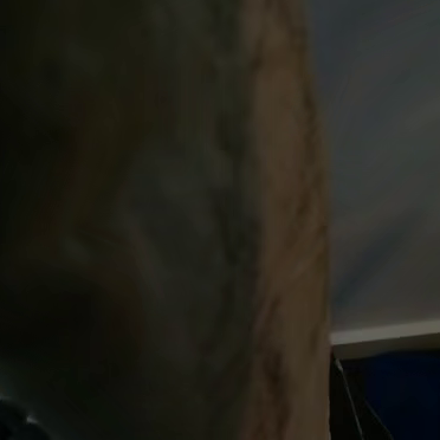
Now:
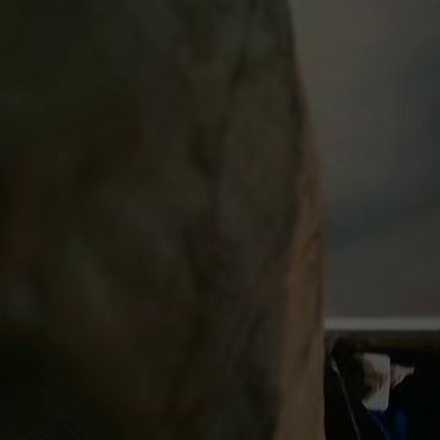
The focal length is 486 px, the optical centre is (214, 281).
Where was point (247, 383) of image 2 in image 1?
on the gripper
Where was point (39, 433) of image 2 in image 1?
on the gripper
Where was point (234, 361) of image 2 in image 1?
on the gripper
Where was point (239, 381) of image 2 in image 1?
on the gripper
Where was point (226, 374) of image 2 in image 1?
on the gripper
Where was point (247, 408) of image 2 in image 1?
on the gripper
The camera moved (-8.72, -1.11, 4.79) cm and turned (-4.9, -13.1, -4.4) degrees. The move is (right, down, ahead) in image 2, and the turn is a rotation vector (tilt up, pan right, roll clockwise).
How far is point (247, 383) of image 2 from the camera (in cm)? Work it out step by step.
Match in image 1: it moves with the camera, so can't triangulate
Depth ≈ 7.6 cm
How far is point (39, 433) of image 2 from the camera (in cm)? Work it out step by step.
Match in image 1: it moves with the camera, so can't triangulate
Depth ≈ 7.8 cm
